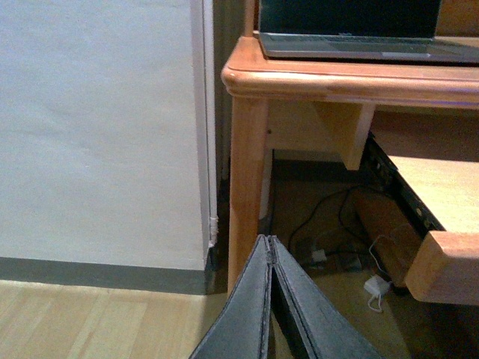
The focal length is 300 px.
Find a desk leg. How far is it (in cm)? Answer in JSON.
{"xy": [250, 111], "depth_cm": 31.4}
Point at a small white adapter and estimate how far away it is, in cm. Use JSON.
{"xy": [376, 286], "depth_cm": 94.1}
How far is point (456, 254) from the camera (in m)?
0.17
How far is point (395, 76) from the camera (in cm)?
28.0
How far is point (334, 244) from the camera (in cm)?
113.9
